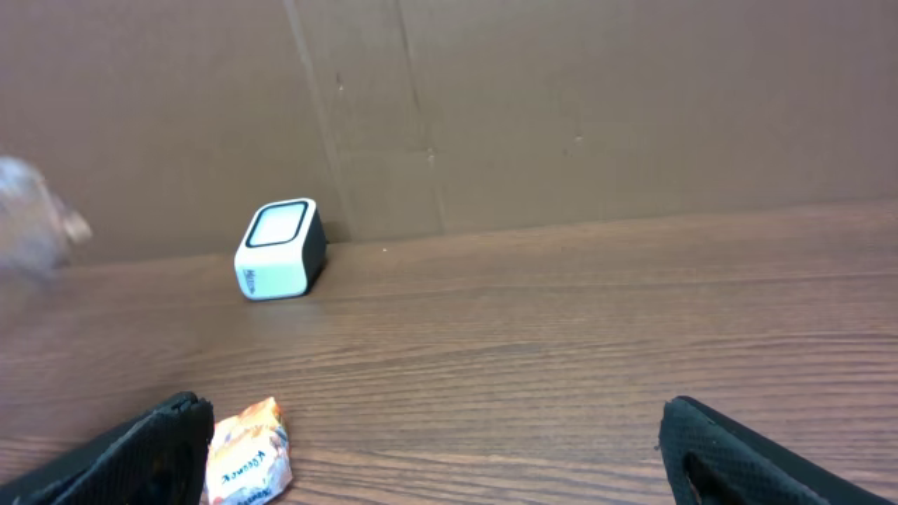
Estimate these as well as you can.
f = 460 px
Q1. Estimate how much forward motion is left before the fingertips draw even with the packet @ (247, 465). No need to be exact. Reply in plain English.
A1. Looking down the gripper's axis, the fingertips are behind the packet @ (247, 465) by 0.14 m.

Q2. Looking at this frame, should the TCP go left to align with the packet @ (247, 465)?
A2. yes

